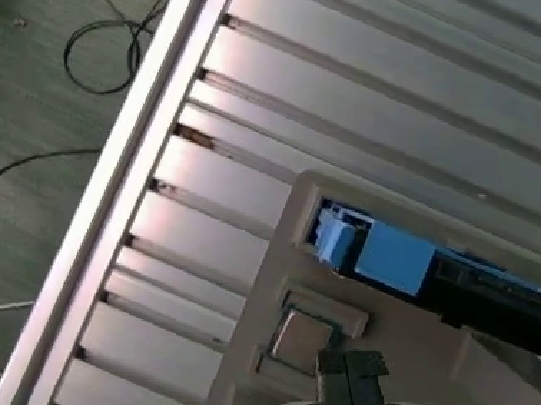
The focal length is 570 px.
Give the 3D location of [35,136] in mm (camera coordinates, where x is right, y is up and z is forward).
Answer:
(-501, 142, 1237)

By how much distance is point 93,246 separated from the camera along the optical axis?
1.284 feet

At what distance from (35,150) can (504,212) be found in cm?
109.3

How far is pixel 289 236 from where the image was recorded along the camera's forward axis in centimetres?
37.1

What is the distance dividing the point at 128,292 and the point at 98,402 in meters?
0.074

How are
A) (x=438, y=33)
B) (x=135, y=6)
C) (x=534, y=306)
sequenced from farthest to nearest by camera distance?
(x=135, y=6) → (x=438, y=33) → (x=534, y=306)

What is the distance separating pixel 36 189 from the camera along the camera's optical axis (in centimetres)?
124.1

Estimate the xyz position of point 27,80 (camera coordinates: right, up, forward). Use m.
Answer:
(-0.519, 0.262, 1.233)

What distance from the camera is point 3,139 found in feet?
4.067

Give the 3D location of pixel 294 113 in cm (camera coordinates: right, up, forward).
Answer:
(1.6, 6.0, 38.2)

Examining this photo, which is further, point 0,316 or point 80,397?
point 0,316

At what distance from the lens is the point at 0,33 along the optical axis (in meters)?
1.231

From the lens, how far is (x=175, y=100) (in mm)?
380

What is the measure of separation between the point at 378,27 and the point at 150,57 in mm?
156

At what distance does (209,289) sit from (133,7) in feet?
3.272

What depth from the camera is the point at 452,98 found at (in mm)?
373

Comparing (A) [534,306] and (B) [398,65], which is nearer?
(A) [534,306]

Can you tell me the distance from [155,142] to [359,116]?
0.451 feet

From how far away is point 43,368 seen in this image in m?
0.391

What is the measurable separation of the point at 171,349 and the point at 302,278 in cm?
10.0

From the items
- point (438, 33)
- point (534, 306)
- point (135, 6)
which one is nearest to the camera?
point (534, 306)

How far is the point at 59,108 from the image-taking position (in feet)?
4.046

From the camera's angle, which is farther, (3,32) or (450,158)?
(3,32)
